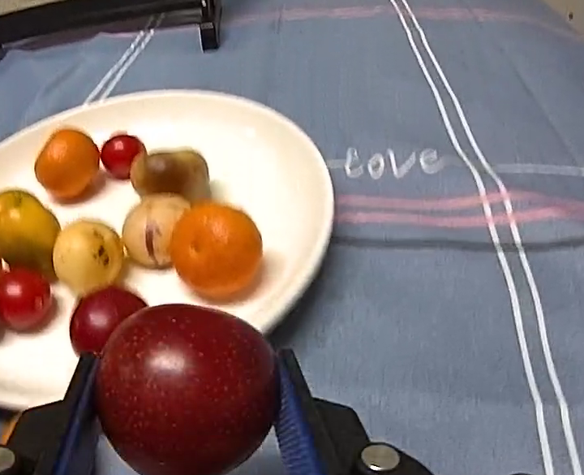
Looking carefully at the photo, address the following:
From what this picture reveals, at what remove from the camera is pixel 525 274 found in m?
0.251

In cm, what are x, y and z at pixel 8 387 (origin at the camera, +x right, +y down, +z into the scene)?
(-12.7, 7.0, 19.4)

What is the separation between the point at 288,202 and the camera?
28.6 centimetres

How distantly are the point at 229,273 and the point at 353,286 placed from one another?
0.219ft

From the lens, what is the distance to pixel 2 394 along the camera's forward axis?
17.7cm

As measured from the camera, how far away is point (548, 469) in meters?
0.176

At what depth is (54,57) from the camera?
515mm

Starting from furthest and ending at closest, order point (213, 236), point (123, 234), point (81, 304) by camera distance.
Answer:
point (123, 234)
point (213, 236)
point (81, 304)

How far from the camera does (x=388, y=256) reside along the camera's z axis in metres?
0.268

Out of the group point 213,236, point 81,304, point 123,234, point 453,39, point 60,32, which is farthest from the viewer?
point 60,32

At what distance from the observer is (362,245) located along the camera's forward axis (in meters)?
0.275

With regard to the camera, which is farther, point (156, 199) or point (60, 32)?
point (60, 32)

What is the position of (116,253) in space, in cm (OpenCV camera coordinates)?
(-8.7, 0.8, 23.7)

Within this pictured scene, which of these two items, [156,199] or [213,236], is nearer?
[213,236]

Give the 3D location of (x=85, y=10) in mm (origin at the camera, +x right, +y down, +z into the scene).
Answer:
(-242, -283, 531)

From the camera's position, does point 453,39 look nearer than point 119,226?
No

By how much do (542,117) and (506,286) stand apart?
0.600 ft

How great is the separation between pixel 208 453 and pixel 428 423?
5.29 inches

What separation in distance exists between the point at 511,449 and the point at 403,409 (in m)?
0.053

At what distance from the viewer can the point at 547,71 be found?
1.350 feet

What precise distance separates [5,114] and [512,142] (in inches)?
17.53

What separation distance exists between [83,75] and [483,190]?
40.6 cm

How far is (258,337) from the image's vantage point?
0.108 m
